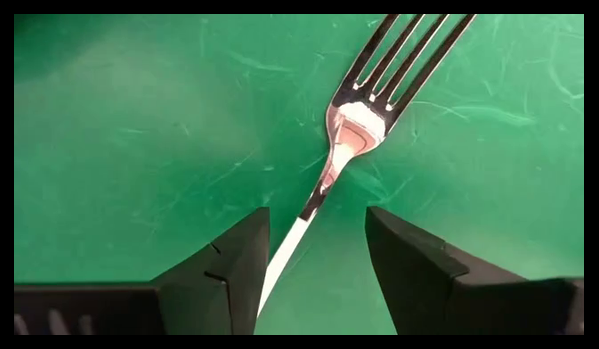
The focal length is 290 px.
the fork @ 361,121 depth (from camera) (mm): 109
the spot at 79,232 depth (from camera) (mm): 115
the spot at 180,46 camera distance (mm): 105
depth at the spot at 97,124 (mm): 109
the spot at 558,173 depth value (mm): 119
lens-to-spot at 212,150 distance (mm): 110
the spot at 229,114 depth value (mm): 108
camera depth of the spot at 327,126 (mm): 108
